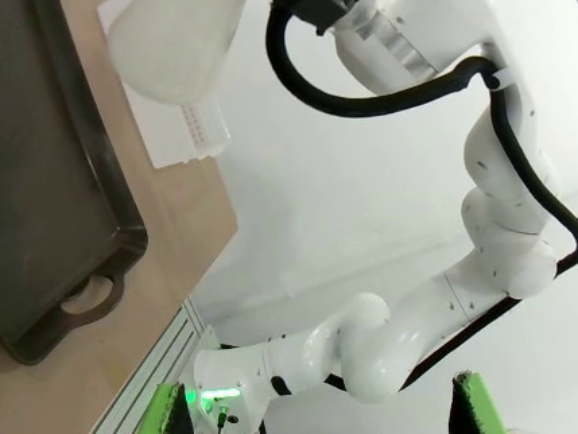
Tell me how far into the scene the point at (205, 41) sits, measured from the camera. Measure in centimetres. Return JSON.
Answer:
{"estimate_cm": 34}
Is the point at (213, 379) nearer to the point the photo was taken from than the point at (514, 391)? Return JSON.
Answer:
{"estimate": true}
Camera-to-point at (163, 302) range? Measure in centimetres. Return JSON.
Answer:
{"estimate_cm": 61}
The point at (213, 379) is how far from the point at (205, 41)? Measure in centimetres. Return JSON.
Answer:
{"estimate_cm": 73}
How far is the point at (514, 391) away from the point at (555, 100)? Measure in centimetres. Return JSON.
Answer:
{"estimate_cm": 119}
